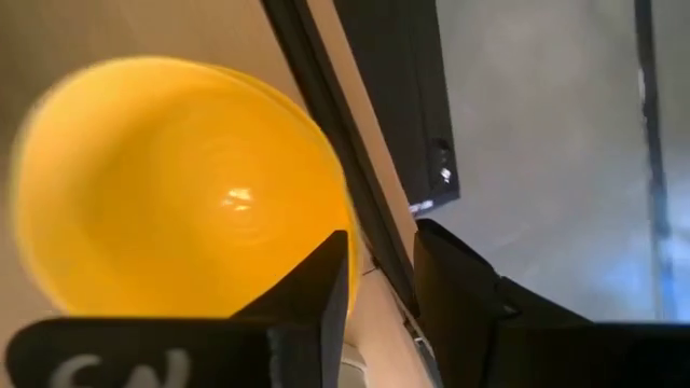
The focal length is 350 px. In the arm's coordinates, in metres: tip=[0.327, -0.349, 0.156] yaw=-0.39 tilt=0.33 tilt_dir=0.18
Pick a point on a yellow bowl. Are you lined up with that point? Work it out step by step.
Yellow bowl: pixel (161, 195)
Where the gripper would land: (327, 207)
Offset right in the picture ≈ -0.075 m
Offset up in the picture ≈ 0.009 m
Picture right, in the arm's axes = (cos(yaw), sin(yaw)) = (cos(-0.39), sin(-0.39)) = (0.925, -0.380)
Picture up, in the arm's axes = (-sin(yaw), cos(yaw)) = (0.380, 0.925)
Move = offset right * picture right + offset up * picture up = -0.075 * (0.925, -0.380) + 0.009 * (0.380, 0.925) = (-0.066, 0.037) m
New position = tip + move = (0.327, -0.349) + (-0.066, 0.037) = (0.261, -0.312) m
Length of the move = sqrt((-0.066)^2 + 0.037^2) = 0.076 m
Lined up (within 0.02 m)? 0.076 >= 0.02, so no
